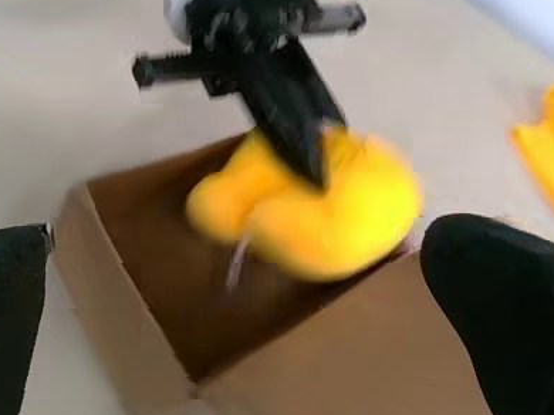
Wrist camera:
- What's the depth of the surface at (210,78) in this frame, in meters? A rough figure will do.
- 0.24 meters
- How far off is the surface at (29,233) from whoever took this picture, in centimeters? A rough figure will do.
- 9 centimeters
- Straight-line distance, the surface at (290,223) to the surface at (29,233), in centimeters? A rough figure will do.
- 14 centimeters
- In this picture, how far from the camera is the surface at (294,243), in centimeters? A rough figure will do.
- 22 centimeters
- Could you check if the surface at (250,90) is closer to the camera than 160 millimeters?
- no
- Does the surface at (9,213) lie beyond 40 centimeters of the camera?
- no
